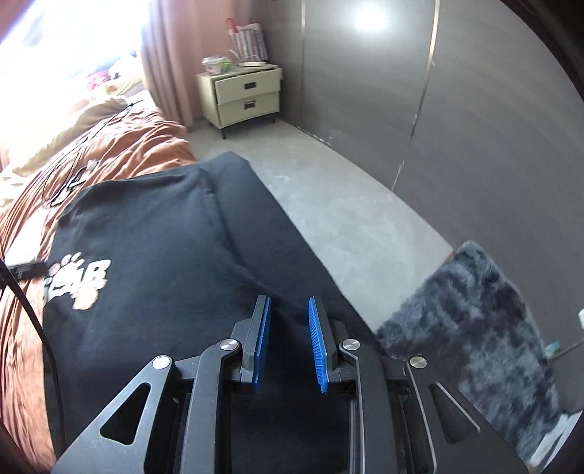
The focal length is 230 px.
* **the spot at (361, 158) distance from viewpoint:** 107.5 cm.
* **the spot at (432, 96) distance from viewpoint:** 58.2 cm.
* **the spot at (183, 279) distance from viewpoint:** 16.2 cm.
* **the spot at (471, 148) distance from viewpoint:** 57.2 cm.
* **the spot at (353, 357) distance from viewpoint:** 7.0 cm.
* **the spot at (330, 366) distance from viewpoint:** 7.0 cm.
